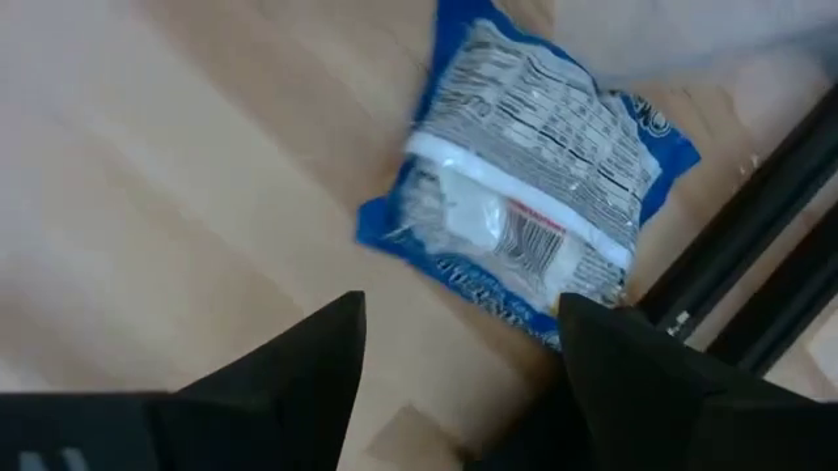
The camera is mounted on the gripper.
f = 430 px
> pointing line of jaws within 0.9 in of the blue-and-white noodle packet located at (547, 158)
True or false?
False
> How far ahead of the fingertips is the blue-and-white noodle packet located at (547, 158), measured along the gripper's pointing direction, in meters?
0.068 m
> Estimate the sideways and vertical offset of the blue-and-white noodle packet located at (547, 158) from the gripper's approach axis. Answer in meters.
Right: 0.036 m, then up: 0.027 m
